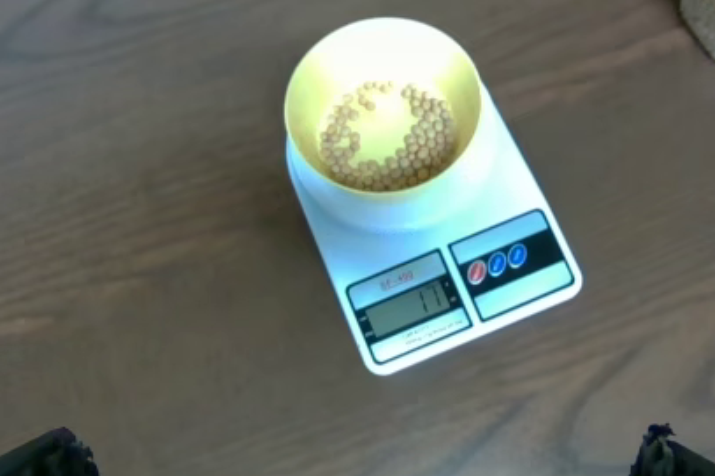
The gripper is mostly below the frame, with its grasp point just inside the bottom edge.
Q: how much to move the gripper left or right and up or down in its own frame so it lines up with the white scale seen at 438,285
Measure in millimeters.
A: 47 to the right; 101 down
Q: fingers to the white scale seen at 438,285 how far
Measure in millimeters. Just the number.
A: 282
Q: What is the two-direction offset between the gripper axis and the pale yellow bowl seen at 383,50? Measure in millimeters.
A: 11 to the right; 38 up
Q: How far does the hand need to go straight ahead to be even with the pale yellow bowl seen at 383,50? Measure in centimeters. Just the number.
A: 32.5
